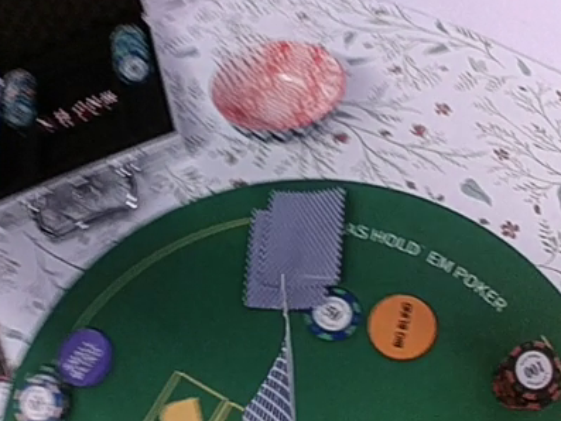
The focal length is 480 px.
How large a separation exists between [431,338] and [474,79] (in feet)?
0.94

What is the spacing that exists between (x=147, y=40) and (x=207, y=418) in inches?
15.70

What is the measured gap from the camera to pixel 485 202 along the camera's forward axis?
1.263 feet

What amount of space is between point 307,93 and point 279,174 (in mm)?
89

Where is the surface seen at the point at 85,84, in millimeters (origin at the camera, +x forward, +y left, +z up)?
(502, 219, 144)

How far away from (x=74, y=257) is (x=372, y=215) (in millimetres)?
259

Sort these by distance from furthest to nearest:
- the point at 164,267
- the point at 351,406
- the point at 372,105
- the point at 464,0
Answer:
the point at 464,0 > the point at 372,105 > the point at 164,267 > the point at 351,406

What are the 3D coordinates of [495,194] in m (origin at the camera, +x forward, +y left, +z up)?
(0.388, -0.185, 0.016)

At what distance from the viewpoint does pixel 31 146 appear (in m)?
0.46

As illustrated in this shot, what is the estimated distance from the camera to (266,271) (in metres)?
0.36

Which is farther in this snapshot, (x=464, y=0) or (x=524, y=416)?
(x=464, y=0)

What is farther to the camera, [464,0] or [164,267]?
[464,0]

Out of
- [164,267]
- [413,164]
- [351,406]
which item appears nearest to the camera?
[351,406]

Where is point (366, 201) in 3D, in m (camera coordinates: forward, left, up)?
(0.394, -0.071, 0.008)

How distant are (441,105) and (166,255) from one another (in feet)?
0.97

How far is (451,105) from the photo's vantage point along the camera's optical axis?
1.469ft

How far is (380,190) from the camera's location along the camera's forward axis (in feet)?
1.31

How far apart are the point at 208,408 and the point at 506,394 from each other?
20.5 centimetres

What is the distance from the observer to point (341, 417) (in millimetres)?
303

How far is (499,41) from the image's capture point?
496 millimetres

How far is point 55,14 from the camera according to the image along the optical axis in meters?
0.48

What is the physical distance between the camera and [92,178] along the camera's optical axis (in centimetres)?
41.5
